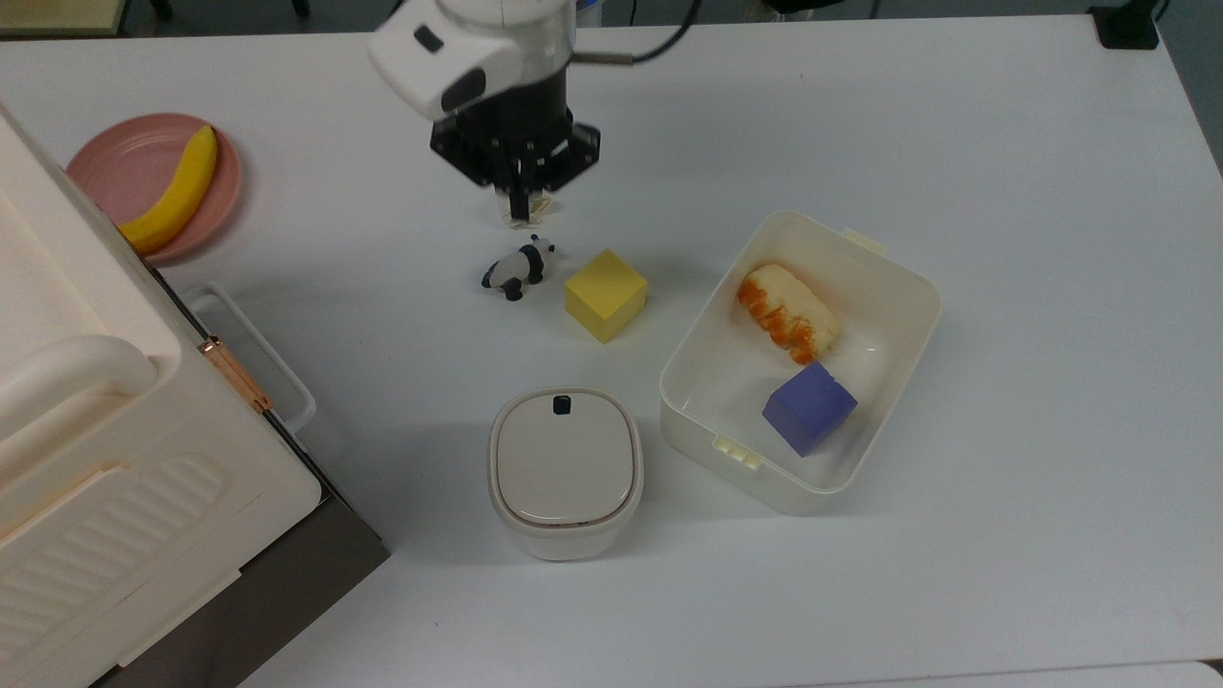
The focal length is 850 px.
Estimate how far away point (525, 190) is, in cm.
67.2
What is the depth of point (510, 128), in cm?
57.4
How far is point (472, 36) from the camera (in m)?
0.497
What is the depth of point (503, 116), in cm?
56.5
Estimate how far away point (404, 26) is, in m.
0.509
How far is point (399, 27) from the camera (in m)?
0.509
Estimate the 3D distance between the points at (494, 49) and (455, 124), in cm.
13.3
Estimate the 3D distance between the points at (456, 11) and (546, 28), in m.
0.052
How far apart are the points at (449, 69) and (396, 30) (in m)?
0.046
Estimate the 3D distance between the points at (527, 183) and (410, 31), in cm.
17.7
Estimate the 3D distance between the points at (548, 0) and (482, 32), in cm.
4.3
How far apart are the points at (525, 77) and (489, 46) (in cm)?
3.9
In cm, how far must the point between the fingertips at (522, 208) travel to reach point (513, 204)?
2.2
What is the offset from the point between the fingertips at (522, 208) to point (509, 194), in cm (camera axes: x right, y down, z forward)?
-0.6, -0.6, -3.4
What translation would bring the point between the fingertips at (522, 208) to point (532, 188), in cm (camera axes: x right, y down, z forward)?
1.3, -0.9, -4.4
